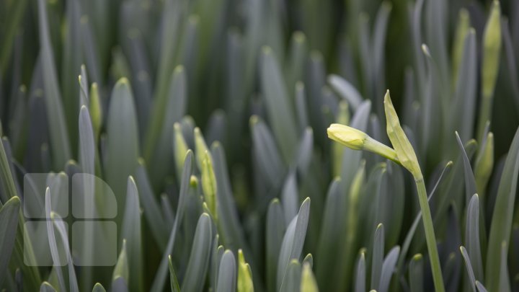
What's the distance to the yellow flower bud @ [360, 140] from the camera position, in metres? 0.496 m.
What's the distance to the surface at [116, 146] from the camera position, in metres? 0.610 m.
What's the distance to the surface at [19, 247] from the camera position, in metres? 0.540 m.
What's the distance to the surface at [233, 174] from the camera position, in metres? 0.709 m.
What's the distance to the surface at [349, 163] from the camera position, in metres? 0.601 m.
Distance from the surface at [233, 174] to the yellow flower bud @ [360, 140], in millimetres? 227 mm.
